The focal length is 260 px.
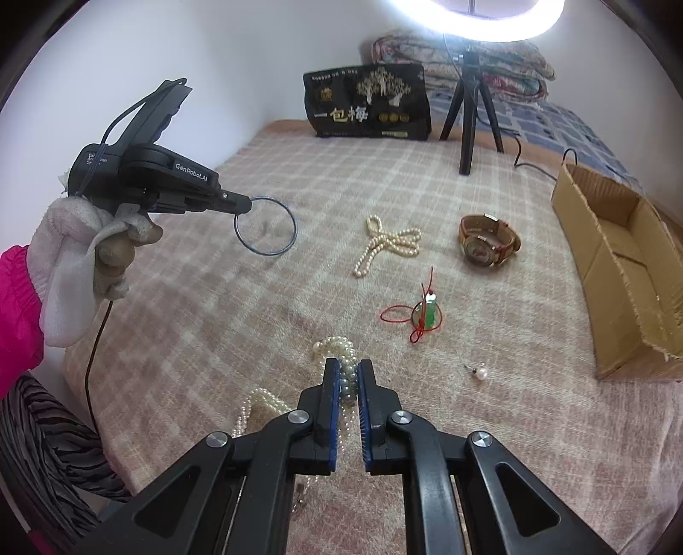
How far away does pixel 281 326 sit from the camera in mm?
219

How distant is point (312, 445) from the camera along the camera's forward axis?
6.7cm

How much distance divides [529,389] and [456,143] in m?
0.42

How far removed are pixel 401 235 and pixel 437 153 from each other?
222mm

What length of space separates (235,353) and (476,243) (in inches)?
9.28

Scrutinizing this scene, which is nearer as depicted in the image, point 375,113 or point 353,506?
point 353,506

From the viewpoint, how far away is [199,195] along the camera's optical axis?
0.613 feet

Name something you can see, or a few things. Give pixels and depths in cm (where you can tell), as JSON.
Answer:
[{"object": "single pearl earring", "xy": [480, 372], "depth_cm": 16.2}, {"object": "black tripod", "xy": [468, 107], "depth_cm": 27.4}, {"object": "bangle", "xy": [265, 254]}, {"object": "brown-strap watch", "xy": [487, 246], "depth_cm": 20.8}, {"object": "black printed bag", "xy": [369, 103], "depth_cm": 38.0}, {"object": "open cardboard box", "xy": [619, 273]}]

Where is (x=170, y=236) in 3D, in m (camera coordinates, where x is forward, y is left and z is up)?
(0.349, 0.277, 0.098)

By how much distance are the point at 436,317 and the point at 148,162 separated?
0.792 feet

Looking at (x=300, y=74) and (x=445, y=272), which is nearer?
(x=445, y=272)

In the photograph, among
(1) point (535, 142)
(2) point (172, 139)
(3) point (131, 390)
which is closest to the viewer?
(3) point (131, 390)

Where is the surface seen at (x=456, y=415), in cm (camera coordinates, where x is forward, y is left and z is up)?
(15.2, -7.6, -7.9)

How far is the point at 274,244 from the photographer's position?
283 mm

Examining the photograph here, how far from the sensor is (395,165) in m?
0.35

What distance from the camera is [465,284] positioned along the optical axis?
0.21 meters

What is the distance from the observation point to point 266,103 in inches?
20.57

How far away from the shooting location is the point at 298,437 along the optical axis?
0.07 metres
